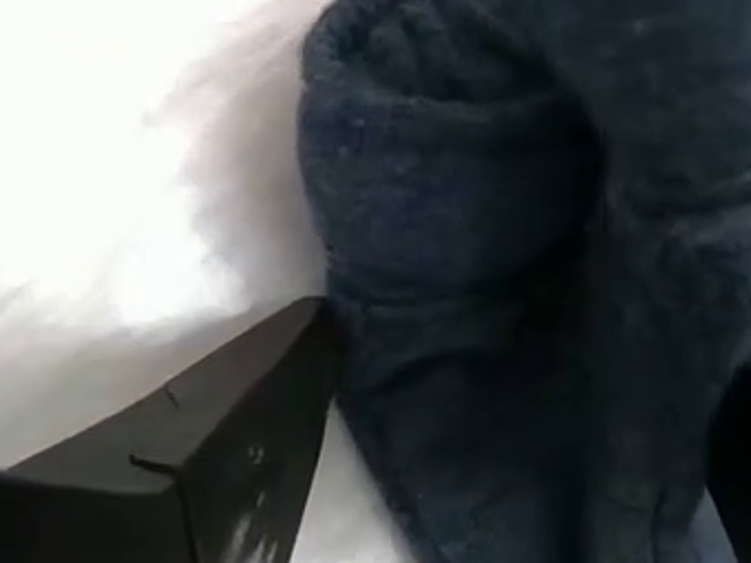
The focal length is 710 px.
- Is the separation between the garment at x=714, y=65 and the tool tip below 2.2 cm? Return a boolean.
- false
